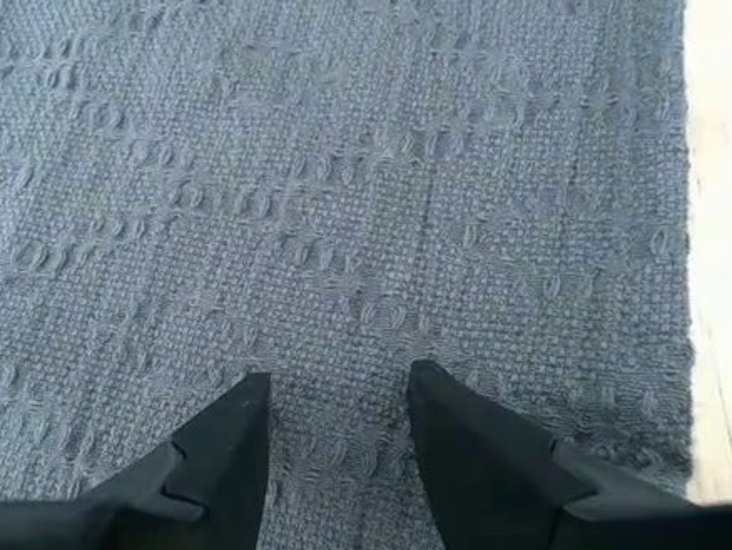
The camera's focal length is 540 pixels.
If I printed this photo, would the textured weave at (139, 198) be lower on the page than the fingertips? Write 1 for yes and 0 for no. 0
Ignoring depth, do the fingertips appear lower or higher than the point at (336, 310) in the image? lower
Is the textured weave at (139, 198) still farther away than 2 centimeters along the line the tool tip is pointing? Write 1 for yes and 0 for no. 1
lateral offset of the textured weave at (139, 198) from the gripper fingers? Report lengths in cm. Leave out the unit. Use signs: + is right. -5.0
